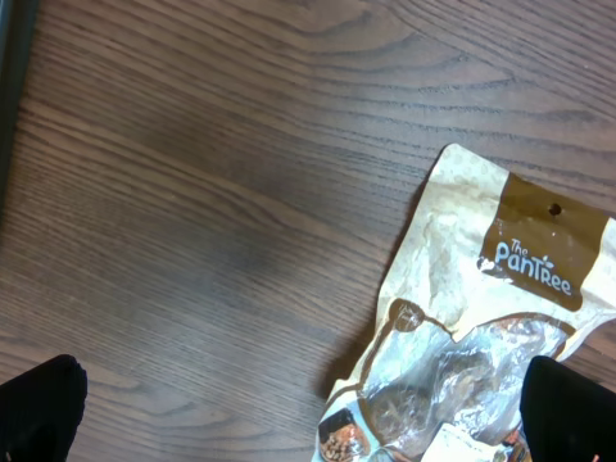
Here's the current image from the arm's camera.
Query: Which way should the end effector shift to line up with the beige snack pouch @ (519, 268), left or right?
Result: Right
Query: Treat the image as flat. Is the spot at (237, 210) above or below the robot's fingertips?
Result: Above
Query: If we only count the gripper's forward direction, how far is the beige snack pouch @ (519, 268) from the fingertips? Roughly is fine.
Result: 0.14 m
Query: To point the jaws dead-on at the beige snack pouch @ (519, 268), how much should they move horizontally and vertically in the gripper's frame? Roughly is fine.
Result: 0.13 m to the right, 0.05 m down
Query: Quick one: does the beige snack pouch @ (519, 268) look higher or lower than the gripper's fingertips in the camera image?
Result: Higher
